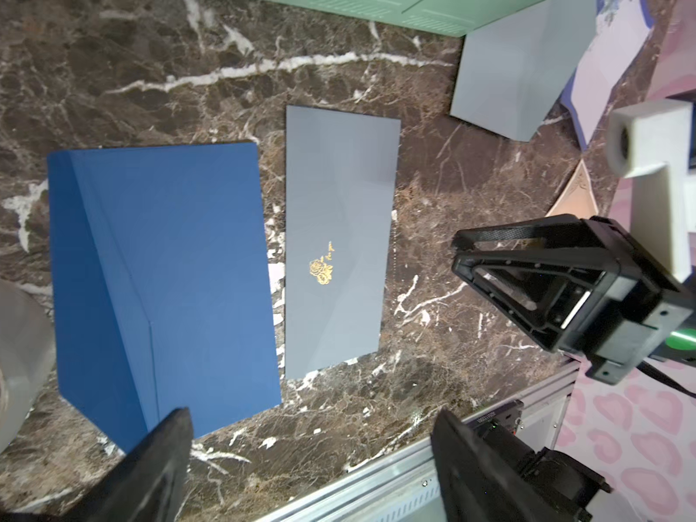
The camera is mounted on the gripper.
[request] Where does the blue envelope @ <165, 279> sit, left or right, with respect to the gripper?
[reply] left
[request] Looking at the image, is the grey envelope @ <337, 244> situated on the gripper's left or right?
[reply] right
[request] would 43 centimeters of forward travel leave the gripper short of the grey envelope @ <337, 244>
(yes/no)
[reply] no
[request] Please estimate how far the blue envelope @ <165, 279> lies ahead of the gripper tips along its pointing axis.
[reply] 11.6 centimeters
